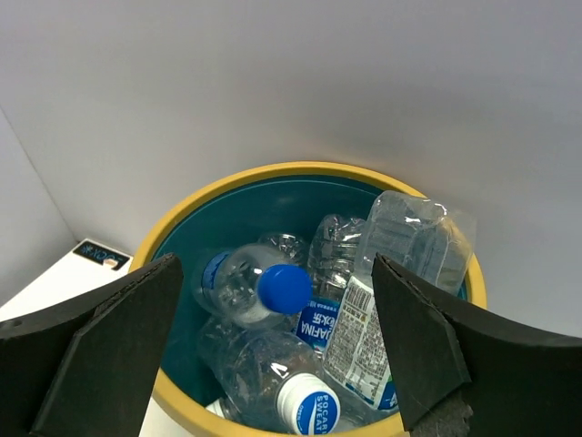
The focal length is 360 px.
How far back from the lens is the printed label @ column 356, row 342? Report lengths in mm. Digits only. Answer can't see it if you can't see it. 239
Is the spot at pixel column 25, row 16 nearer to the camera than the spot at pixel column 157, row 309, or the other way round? spot at pixel column 157, row 309
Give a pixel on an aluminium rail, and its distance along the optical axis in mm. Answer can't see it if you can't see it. can't see it
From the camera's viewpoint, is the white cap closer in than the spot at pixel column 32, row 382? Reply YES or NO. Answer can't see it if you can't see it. NO
